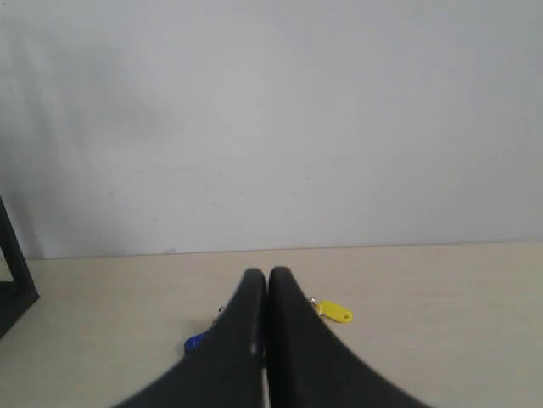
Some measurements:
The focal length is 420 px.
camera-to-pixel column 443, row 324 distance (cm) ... 52
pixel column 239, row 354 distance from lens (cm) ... 7
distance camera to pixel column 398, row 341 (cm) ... 50
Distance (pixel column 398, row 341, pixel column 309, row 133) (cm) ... 29
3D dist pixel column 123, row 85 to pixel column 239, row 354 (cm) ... 56
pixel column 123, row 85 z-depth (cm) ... 57
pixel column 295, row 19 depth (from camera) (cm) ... 52
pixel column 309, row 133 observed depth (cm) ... 59
